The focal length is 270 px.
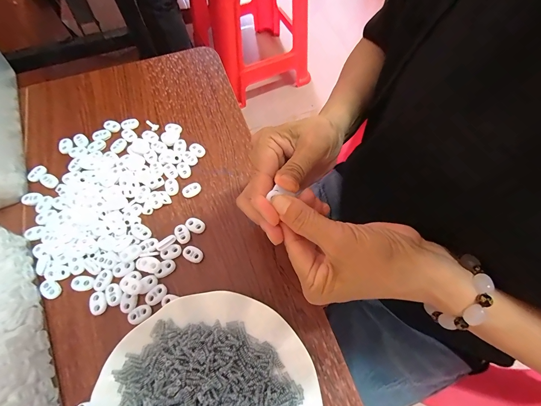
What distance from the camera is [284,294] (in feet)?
0.92

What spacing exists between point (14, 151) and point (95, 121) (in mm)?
100

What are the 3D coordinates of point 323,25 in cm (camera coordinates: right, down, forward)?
(39.9, -134.1, 203.5)

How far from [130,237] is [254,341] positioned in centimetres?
17.5

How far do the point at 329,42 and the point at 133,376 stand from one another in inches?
94.49

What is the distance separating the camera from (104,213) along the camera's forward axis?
0.31 meters

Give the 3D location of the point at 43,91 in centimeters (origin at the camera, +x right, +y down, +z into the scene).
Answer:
(-32.7, -16.1, 38.9)

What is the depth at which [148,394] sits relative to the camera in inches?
8.96

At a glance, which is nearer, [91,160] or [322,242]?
[322,242]

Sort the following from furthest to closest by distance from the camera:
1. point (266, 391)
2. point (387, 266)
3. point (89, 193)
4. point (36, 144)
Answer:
1. point (36, 144)
2. point (89, 193)
3. point (266, 391)
4. point (387, 266)

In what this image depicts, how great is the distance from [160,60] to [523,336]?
52.6cm

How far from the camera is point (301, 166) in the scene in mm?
223

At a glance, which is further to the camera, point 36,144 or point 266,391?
point 36,144

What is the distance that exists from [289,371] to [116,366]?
152 mm

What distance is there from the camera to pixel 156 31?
2.251 feet

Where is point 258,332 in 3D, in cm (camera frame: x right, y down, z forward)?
(-1.1, 12.2, 25.3)

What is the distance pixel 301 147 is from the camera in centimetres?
22.5

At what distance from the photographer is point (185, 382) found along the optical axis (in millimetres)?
232

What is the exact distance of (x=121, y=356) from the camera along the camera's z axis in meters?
0.24

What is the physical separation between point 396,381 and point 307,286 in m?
0.27

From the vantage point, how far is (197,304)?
0.844ft

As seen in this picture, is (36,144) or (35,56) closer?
(36,144)

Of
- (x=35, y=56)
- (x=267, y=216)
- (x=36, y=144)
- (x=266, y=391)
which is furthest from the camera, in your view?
(x=35, y=56)
